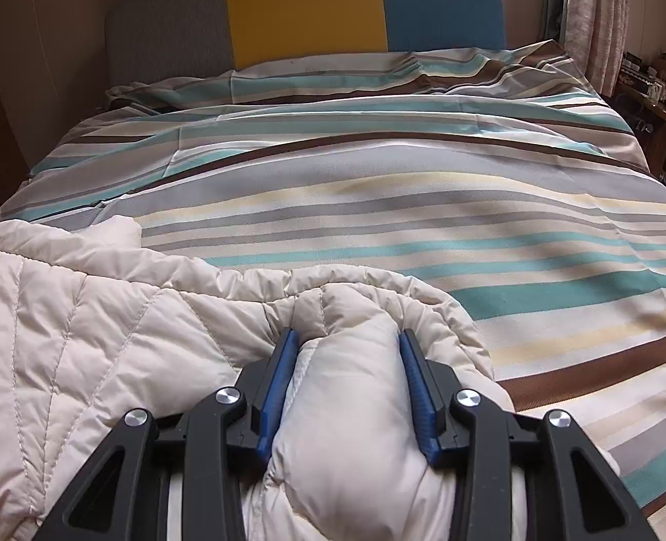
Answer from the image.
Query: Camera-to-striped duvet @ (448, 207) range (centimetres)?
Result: Roughly 18.0 cm
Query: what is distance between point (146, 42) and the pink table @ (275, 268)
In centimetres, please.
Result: Pink table not visible
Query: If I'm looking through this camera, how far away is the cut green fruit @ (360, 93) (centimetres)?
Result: Can't see any cut green fruit
